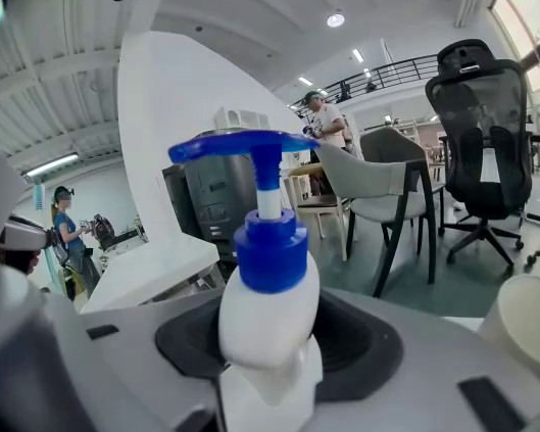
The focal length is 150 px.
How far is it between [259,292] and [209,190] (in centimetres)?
97.7

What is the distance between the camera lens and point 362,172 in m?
0.49

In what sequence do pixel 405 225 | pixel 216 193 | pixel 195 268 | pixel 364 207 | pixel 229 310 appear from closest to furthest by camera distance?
pixel 229 310 → pixel 195 268 → pixel 364 207 → pixel 216 193 → pixel 405 225

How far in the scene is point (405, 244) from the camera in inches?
34.92

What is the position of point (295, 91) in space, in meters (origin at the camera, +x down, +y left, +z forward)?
(-4.766, -0.917, 4.849)

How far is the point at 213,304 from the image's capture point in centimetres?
6.4

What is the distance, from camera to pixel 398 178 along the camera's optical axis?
419 millimetres

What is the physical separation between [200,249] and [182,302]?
1.640 ft

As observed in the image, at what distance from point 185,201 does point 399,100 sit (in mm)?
5938

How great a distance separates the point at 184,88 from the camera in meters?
1.73

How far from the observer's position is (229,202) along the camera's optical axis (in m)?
0.90

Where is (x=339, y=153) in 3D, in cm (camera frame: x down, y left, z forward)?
(-23.8, -26.2, 52.6)

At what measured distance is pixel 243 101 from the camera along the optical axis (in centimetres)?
249.0

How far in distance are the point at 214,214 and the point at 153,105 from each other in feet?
6.10

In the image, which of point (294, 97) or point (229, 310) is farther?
point (294, 97)

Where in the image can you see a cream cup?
[534,324]

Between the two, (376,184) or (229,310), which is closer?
(229,310)

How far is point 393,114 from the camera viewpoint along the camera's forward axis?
11.609 ft
